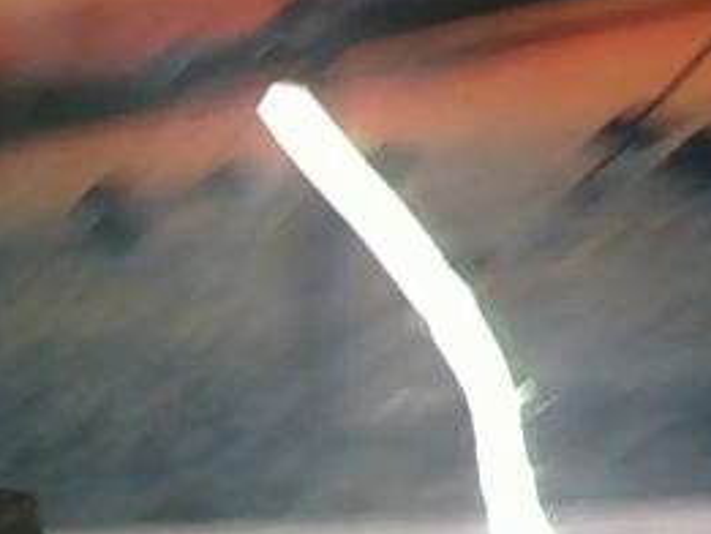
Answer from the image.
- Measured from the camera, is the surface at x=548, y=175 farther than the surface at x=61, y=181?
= Nope
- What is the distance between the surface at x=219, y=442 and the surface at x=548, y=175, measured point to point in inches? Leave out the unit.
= 3.9
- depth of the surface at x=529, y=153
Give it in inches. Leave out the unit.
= 9.4
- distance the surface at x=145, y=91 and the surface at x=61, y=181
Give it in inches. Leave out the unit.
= 1.3
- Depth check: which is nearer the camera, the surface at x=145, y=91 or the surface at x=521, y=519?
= surface at x=521, y=519
